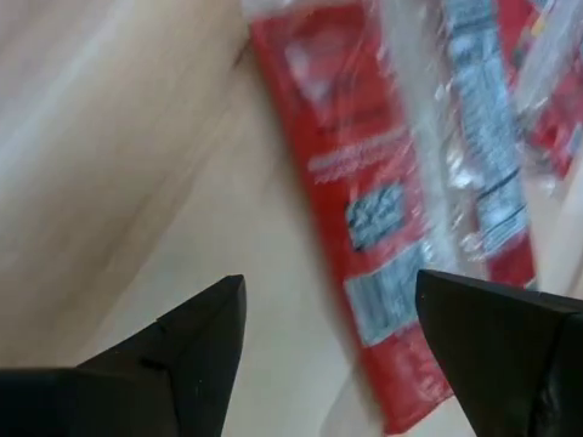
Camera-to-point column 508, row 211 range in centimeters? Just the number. 18.7
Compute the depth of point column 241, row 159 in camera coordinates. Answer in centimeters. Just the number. 14.9
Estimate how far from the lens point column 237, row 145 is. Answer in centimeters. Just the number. 14.8
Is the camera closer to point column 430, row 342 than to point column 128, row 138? Yes.
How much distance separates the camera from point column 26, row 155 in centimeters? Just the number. 11.2
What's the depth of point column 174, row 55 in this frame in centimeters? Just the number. 13.5
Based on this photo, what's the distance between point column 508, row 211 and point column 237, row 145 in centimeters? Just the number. 13.3
